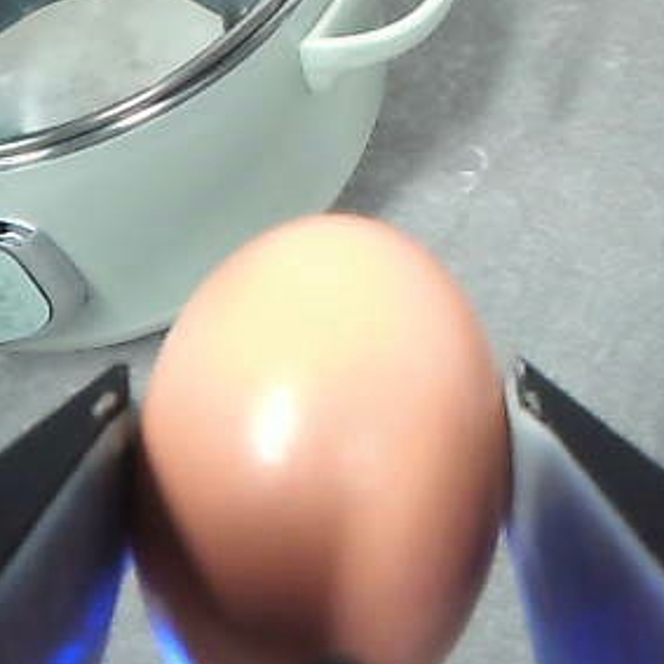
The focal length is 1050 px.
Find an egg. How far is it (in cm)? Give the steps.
Location: (324, 430)
Edge pixels: (139, 458), (507, 458)
Apparent span = 507 - 139 = 368 px
True span ≈ 4.0 cm
Depth = focal length × true span / apparent span = 1050 × 4.0 / 368 = 11.4 cm
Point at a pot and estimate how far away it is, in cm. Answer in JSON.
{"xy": [1, 95], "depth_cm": 44.7}
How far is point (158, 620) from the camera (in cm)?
11.2
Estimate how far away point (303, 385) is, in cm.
10.6
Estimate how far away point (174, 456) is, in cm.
11.0
